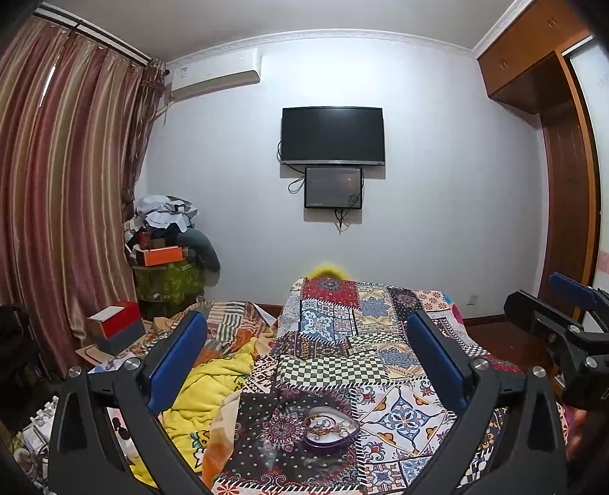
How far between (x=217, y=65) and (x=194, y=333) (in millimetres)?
2180

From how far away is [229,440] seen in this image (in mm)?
342

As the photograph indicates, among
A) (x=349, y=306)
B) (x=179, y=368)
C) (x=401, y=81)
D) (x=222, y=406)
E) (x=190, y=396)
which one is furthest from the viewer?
(x=401, y=81)

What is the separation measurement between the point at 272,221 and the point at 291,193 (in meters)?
0.247

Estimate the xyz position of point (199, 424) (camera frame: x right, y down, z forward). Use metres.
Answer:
(-0.240, 0.403, 0.400)

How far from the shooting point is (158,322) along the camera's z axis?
0.929 m

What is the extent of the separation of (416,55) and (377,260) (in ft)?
5.894

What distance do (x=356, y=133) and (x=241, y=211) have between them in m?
1.023

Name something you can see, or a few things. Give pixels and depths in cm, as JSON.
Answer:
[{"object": "purple heart-shaped box", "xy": [331, 432], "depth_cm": 32.1}, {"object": "multicoloured patchwork quilt", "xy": [357, 345], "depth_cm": 70.7}, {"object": "yellow blanket", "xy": [212, 388], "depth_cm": 49.5}]

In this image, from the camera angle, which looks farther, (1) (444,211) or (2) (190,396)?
(1) (444,211)

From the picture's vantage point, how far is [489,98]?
1.352 meters

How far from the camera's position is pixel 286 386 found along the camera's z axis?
0.455m

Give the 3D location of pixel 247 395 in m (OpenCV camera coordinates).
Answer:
(-0.125, 0.318, 0.439)

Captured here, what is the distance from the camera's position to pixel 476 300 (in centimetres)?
166.2

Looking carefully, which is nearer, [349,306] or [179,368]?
[179,368]

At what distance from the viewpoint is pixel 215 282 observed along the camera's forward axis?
6.241ft

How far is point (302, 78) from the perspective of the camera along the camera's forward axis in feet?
5.097

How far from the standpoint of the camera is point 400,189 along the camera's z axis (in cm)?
160.6
